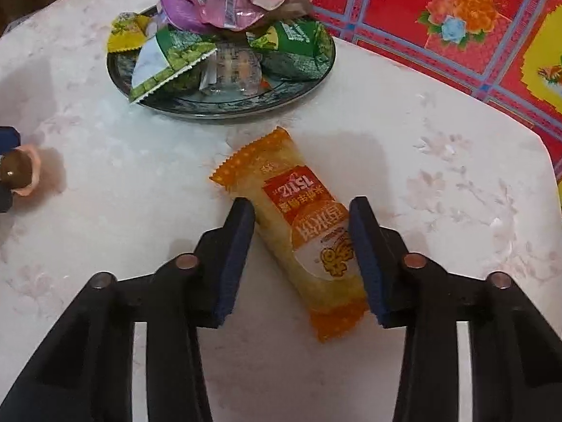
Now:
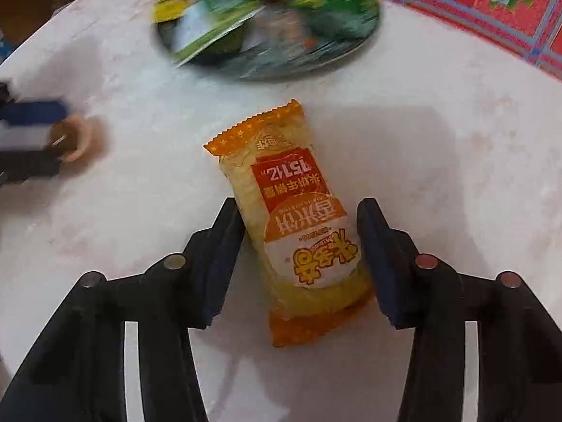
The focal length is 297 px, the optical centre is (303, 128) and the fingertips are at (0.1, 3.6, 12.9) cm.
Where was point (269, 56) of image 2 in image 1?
[224, 94]
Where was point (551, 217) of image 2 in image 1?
[505, 244]
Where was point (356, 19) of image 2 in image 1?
[312, 61]
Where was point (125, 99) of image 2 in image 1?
[79, 132]
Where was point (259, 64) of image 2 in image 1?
[214, 102]
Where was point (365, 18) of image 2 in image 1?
[321, 60]
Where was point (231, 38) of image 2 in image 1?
[188, 75]
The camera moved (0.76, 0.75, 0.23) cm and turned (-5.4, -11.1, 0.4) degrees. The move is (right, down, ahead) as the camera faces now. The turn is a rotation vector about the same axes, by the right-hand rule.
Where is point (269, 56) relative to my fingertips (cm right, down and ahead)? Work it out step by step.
Match in image 1: (224, 94)
Lens distortion: too large to triangulate
Estimated depth ≈ 17.4 cm
Right of the camera = (x − centre x) × depth / focal length = (269 − 303) × 17.4 / 297 = -2.0 cm
Down from the camera = (y − centre y) × depth / focal length = (56 − 128) × 17.4 / 297 = -4.2 cm
From the fingertips = (right, down, depth) − fingertips = (-2.0, -4.2, 17.4) − (0.1, 3.6, 12.9) = (-2.1, -7.8, 4.5) cm
If I closed now, would that point be between the fingertips? no
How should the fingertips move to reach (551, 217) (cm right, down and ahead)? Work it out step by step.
Match in image 1: (505, 244)
Lens distortion: too large to triangulate
Estimated depth ≈ 11.6 cm
Right of the camera ≈ 13.8 cm
Down from the camera ≈ 5.0 cm
From the fingertips = (right, down, depth) − fingertips = (13.8, 5.0, 11.6) − (0.1, 3.6, 12.9) = (13.7, 1.4, -1.3) cm
If I closed now, would that point be between the fingertips? no
